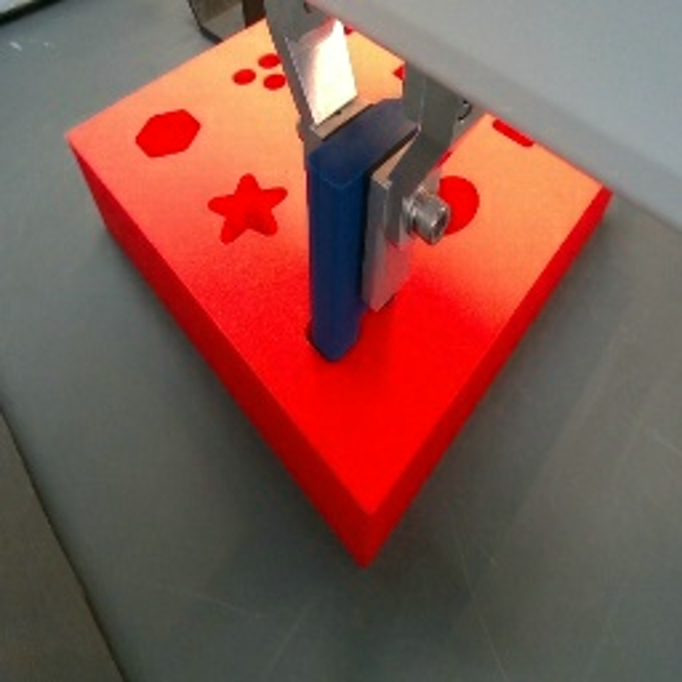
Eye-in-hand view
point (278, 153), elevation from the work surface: 4.9 cm
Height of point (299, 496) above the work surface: 0.0 cm
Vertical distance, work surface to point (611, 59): 15.1 cm
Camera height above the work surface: 17.9 cm
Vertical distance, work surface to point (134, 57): 0.0 cm
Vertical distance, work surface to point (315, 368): 4.8 cm
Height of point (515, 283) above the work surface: 4.9 cm
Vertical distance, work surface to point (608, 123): 14.6 cm
